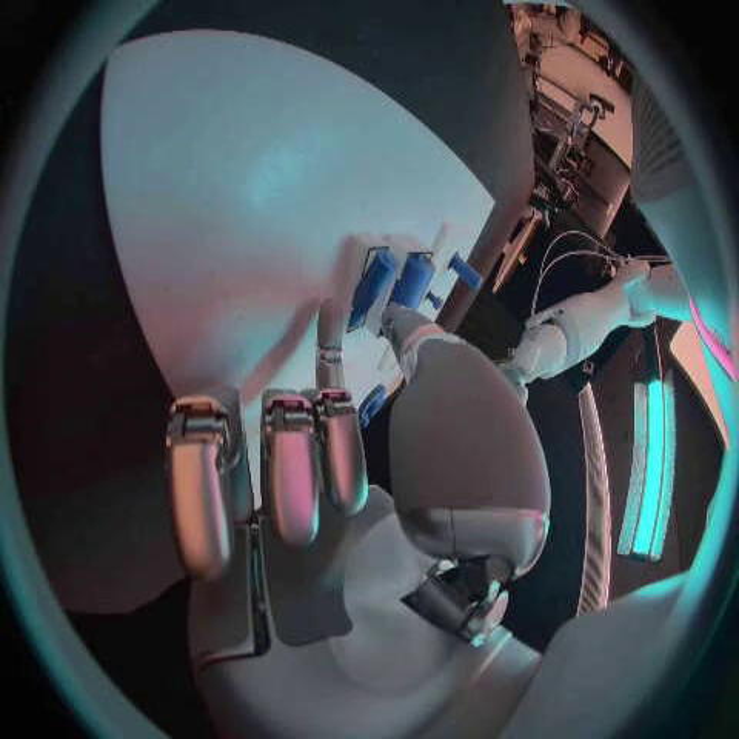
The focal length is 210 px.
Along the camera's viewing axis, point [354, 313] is 14.0 centimeters out.
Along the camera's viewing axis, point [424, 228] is 15.7 centimeters out.
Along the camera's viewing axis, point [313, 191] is 7.9 centimeters out.
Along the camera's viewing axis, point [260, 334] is 10.6 centimeters out.
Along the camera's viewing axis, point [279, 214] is 7.5 centimeters out.
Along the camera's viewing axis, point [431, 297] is 23.5 centimeters out.
